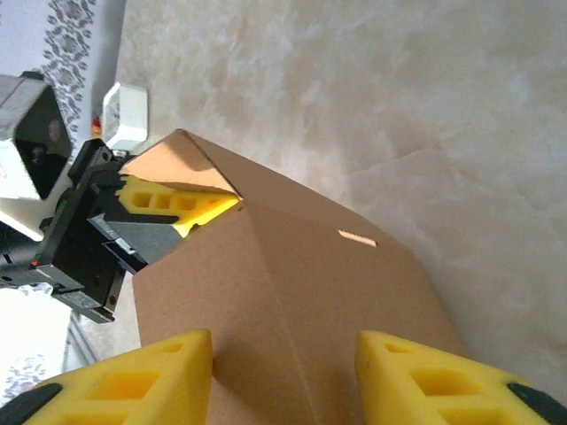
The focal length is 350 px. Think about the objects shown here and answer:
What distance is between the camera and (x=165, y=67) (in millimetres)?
503

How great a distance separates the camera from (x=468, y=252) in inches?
8.25

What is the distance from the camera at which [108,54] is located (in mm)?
683

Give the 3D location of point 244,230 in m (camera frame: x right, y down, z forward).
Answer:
(-0.011, 0.004, 0.097)

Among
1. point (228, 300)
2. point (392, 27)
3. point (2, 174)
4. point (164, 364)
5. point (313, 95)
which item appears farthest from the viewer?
point (313, 95)

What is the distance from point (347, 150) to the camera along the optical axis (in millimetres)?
274

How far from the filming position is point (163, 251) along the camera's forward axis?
19.5cm

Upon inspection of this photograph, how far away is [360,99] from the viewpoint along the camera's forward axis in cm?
26.9

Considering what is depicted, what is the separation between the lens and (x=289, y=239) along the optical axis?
10.8 centimetres

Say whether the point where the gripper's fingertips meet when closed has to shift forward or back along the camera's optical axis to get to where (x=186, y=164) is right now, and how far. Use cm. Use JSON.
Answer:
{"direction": "forward", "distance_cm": 8.8}

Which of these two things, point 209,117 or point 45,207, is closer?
point 45,207

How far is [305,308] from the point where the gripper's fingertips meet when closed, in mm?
12

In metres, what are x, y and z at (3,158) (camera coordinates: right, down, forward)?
(-0.116, -0.024, 0.142)

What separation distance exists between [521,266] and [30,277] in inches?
11.19

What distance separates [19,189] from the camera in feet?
0.51

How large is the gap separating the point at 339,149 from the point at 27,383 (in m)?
0.86

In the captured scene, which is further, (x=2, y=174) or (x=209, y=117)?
(x=209, y=117)

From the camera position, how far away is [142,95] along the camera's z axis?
530 millimetres

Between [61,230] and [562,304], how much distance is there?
257 mm

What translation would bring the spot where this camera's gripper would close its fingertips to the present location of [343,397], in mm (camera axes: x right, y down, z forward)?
(14, 10, -8)

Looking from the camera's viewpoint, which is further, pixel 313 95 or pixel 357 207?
pixel 313 95

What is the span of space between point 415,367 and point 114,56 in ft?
2.59

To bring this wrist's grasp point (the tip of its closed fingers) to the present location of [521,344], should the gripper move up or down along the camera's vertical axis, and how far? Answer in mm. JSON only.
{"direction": "down", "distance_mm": 35}

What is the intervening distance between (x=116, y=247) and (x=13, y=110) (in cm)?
8.8

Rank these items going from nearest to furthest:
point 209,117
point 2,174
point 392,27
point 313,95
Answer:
point 2,174 < point 392,27 < point 313,95 < point 209,117

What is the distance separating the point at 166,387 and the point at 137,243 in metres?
0.14

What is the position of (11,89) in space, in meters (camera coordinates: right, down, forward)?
(-0.116, -0.054, 0.146)
